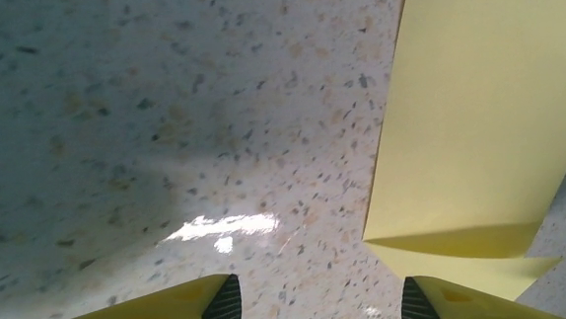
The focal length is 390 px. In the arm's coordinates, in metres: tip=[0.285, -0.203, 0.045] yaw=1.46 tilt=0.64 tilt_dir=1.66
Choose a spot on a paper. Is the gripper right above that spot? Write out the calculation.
Paper: pixel (507, 56)
Where the gripper would land: (254, 230)
Offset right in the picture ≈ 0.103 m
Offset up in the picture ≈ 0.047 m
Picture right, in the arm's axes = (cos(yaw), sin(yaw)) = (cos(1.46), sin(1.46)) = (0.111, 0.994)
Picture up, in the arm's axes = (-sin(yaw), cos(yaw)) = (-0.994, 0.111)
Move = offset right × picture right + offset up × picture up = 0.103 × (0.111, 0.994) + 0.047 × (-0.994, 0.111) = (-0.035, 0.108) m
New position = tip + move = (0.285, -0.203) + (-0.035, 0.108) = (0.250, -0.095) m
Distance to move = √((-0.035)² + 0.108²) = 0.114 m
Lined up (within 0.02 m)? 0.114 ≥ 0.02, so no
